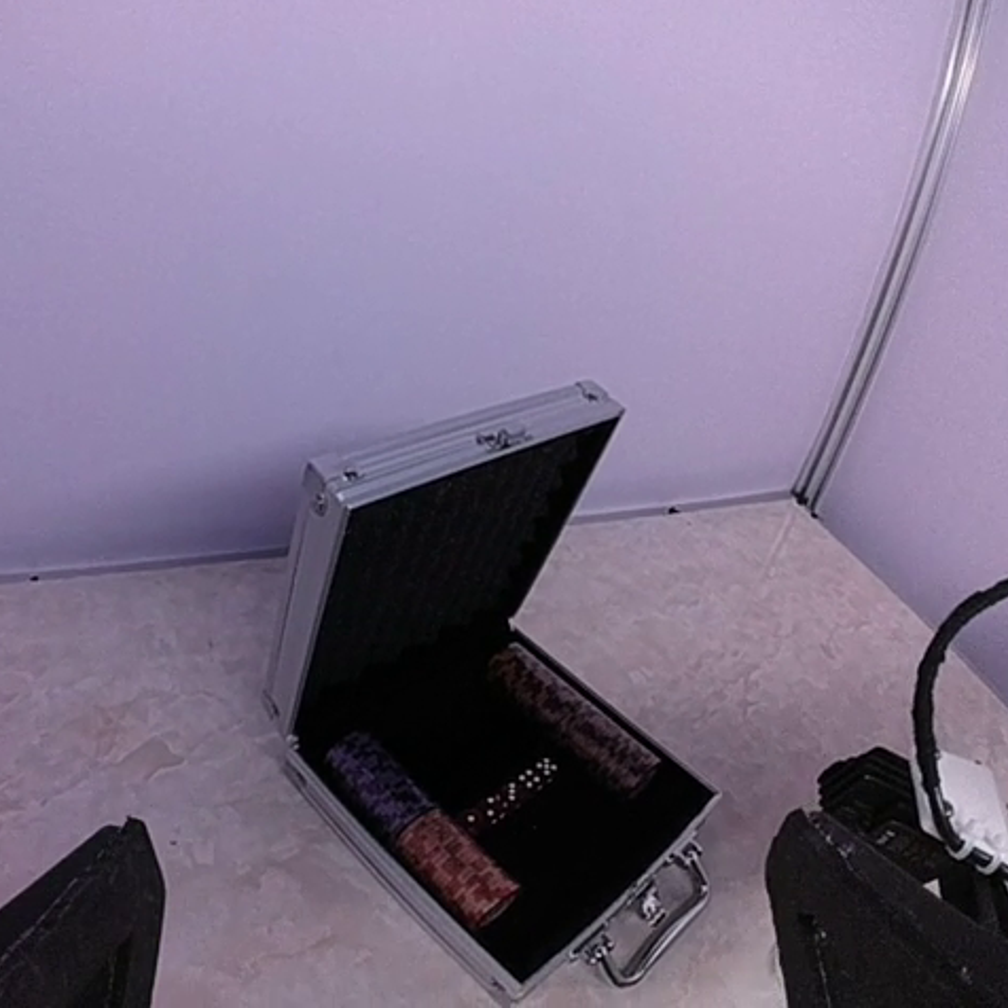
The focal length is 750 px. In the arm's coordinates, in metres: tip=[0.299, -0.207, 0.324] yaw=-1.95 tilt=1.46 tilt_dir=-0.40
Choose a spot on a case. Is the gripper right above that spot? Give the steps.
Case: pixel (424, 536)
Where the gripper would land: below the picture
Error right in the picture ≈ 0.011 m
Error up in the picture ≈ 0.274 m
Picture right, in the arm's axes = (cos(yaw), sin(yaw)) = (cos(-1.95), sin(-1.95)) = (-0.370, -0.929)
Picture up, in the arm's axes = (-sin(yaw), cos(yaw)) = (0.929, -0.370)
Move = error right * picture right + error up * picture up = 0.011 * (-0.370, -0.929) + 0.274 * (0.929, -0.370) = (0.250, -0.112) m
Goal = tip + move = (0.299, -0.207) + (0.250, -0.112) = (0.549, -0.319) m
Distance to move = sqrt(0.250^2 + (-0.112)^2) = 0.274 m
Lined up (within 0.02 m)? 0.274 >= 0.02, so no
